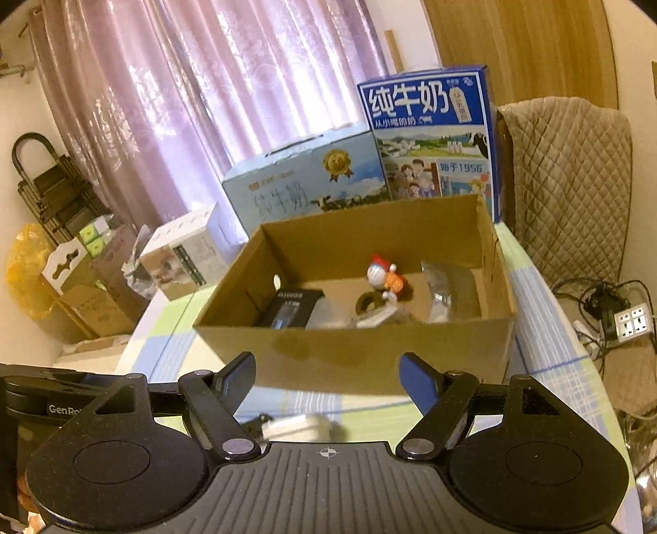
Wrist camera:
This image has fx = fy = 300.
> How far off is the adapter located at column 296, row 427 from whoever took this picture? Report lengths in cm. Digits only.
27.5
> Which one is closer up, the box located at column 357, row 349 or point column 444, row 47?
box located at column 357, row 349
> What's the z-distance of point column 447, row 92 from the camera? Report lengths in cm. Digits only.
38.4
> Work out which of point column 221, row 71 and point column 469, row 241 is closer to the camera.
point column 469, row 241
